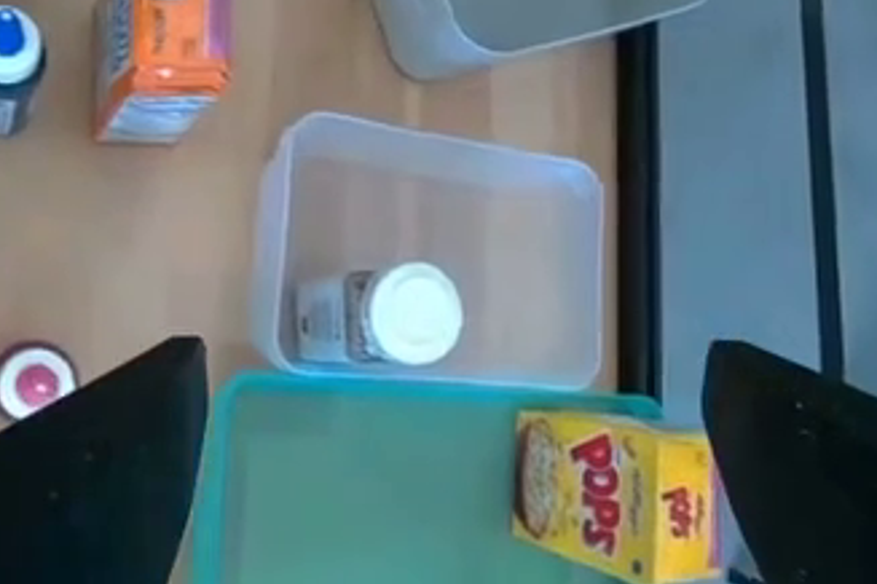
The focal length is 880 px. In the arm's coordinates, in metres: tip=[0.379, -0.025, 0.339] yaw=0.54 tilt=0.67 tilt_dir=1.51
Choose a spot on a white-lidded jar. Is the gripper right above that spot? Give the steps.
White-lidded jar: pixel (376, 314)
Where the gripper would land: (109, 384)
Error right in the image ~ 0.096 m
Error up in the image ~ 0.030 m
Image right, in the arm's axes = (cos(yaw), sin(yaw)) = (cos(0.54), sin(0.54)) = (0.858, 0.514)
Image up, in the arm's axes = (-sin(yaw), cos(yaw)) = (-0.514, 0.858)
Move = error right * image right + error up * image up = 0.096 * (0.858, 0.514) + 0.030 * (-0.514, 0.858) = (0.067, 0.075) m
Goal = tip + move = (0.379, -0.025) + (0.067, 0.075) = (0.446, 0.050) m
Length of the move = sqrt(0.067**2 + 0.075**2) = 0.101 m
Lined up (within 0.02 m)? 0.101 >= 0.02, so no
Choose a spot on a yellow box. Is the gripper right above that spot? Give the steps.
Yellow box: pixel (615, 502)
Where the gripper would land: (109, 384)
Error right in the image ~ 0.235 m
Error up in the image ~ -0.057 m
Image right, in the arm's axes = (cos(yaw), sin(yaw)) = (cos(0.54), sin(0.54)) = (0.858, 0.514)
Image up, in the arm's axes = (-sin(yaw), cos(yaw)) = (-0.514, 0.858)
Move = error right * image right + error up * image up = 0.235 * (0.858, 0.514) + (-0.057) * (-0.514, 0.858) = (0.231, 0.072) m
Goal = tip + move = (0.379, -0.025) + (0.231, 0.072) = (0.610, 0.047) m
Length of the move = sqrt(0.231**2 + 0.072**2) = 0.242 m
Lined up (within 0.02 m)? 0.242 >= 0.02, so no
